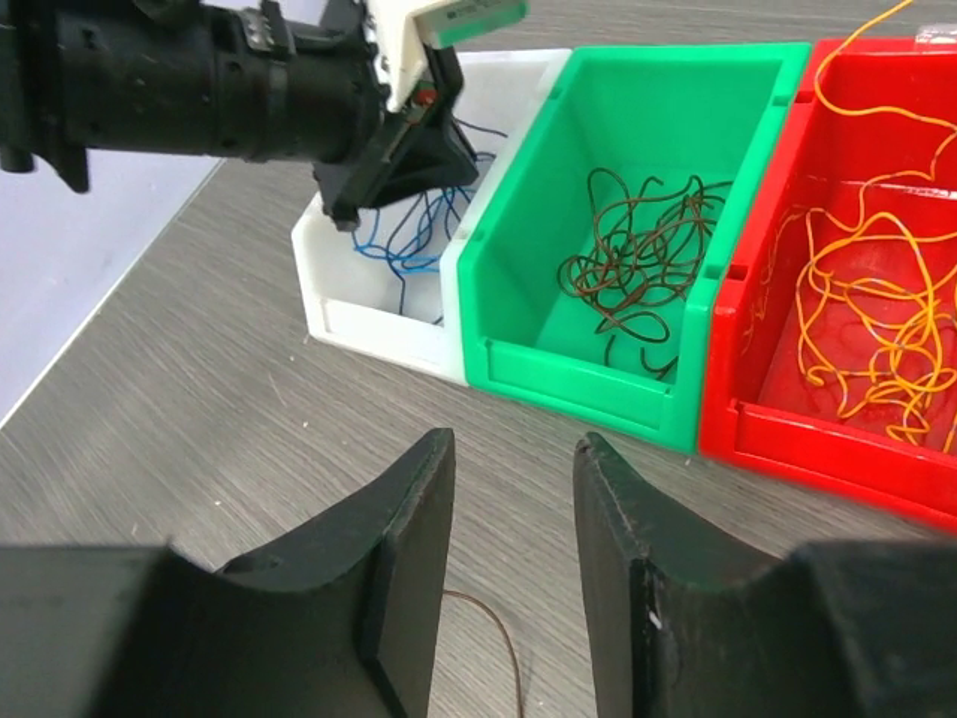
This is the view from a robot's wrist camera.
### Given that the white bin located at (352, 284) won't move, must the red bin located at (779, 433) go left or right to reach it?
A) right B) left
B

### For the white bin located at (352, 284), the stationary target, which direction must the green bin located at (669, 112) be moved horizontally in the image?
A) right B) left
B

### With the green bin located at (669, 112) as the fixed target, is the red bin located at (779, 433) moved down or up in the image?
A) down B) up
B

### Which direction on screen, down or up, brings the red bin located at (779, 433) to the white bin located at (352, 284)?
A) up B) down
A

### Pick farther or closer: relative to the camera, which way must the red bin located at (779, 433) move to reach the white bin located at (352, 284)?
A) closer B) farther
B

